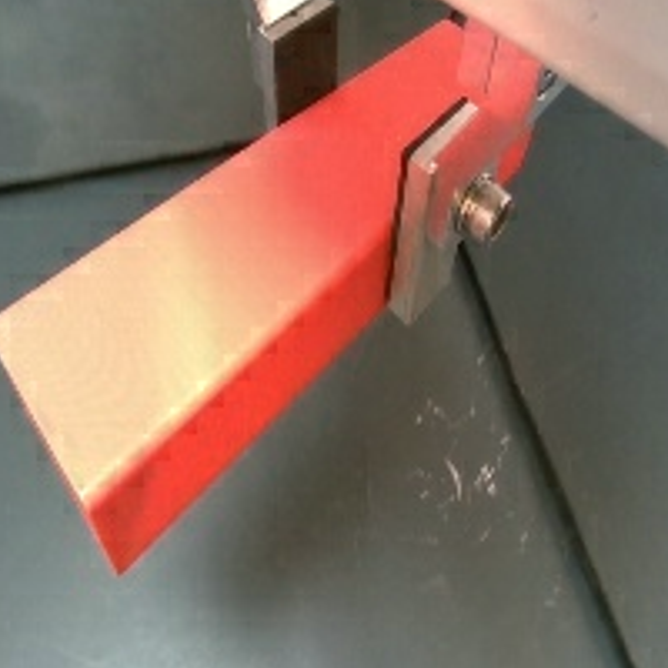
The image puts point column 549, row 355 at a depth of 24.1 cm.
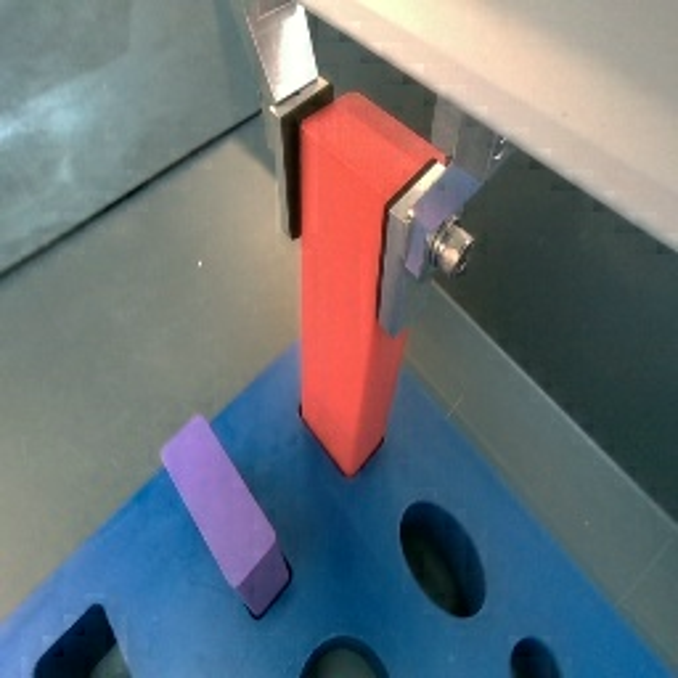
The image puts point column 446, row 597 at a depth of 22.6 cm.
